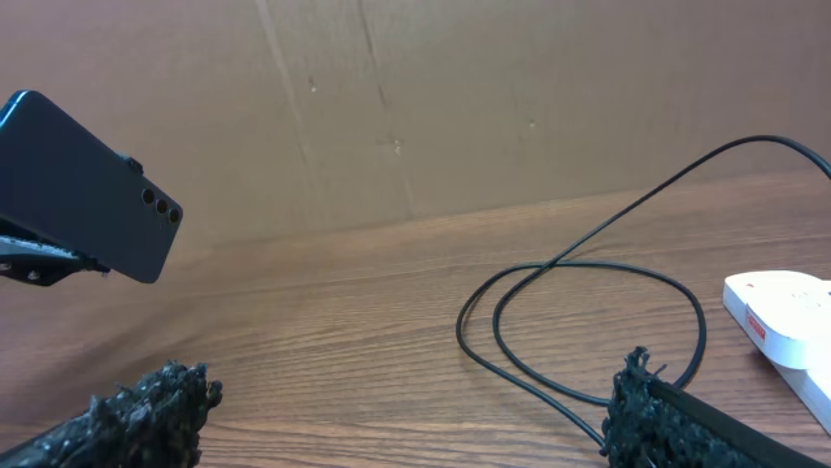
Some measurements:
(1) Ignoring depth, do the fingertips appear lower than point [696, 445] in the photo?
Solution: no
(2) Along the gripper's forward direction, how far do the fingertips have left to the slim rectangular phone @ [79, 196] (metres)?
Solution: 0.197 metres
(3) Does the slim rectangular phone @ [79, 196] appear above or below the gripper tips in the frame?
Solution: above
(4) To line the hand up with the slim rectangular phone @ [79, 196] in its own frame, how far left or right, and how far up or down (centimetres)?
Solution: left by 22.9 centimetres, down by 2.6 centimetres
